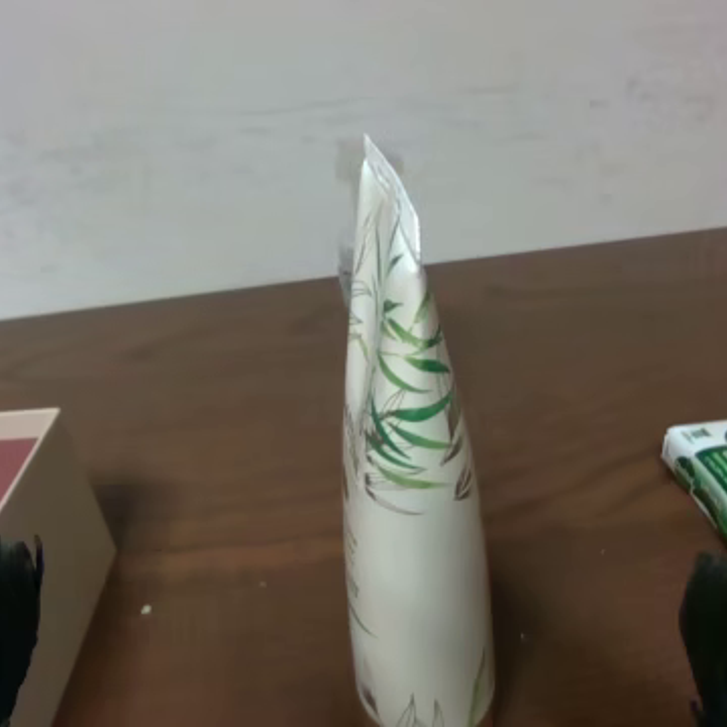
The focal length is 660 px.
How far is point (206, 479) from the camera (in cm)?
38.1
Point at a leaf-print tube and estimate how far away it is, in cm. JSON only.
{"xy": [414, 536], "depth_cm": 17.6}
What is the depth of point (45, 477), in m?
0.267
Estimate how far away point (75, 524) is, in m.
0.292
